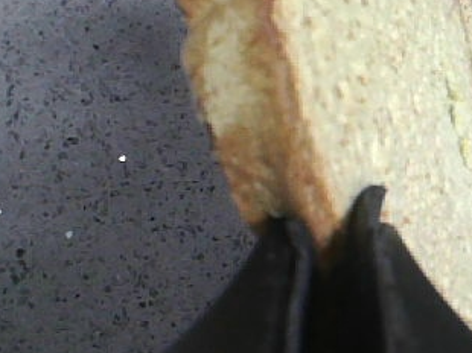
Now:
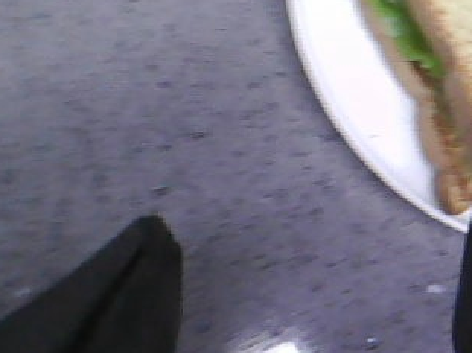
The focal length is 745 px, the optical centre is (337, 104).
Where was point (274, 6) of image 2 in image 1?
hidden
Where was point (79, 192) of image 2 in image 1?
[12, 122]
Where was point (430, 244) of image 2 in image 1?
hidden
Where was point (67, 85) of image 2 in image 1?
[18, 26]
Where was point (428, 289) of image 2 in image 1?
hidden
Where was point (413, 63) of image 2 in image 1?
hidden
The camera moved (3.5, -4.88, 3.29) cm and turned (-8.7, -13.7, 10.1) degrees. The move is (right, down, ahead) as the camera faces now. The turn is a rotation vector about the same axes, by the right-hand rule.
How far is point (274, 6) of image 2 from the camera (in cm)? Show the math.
Match in image 1: hidden, so can't triangulate
Estimated depth ≈ 27.8 cm
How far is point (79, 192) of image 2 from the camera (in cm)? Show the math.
Match in image 1: (12, 122)
Lens distortion: small
Without the rotation = (12, 122) rotated by (8.7, 13.7, -10.1) degrees = (204, 49)
Parallax in y = 49 - 192 = -143 px
Pixels from centre = 49 - 104 = -55 px
Depth = (focal length * move down - pixels from centre * move ahead) / parallax = (745 * (-4.88) - (-55) * 3.29) / (-143) = (-3635.6 - (-180.95)) / (-143) = -3454.65 / (-143) = 24.2 cm
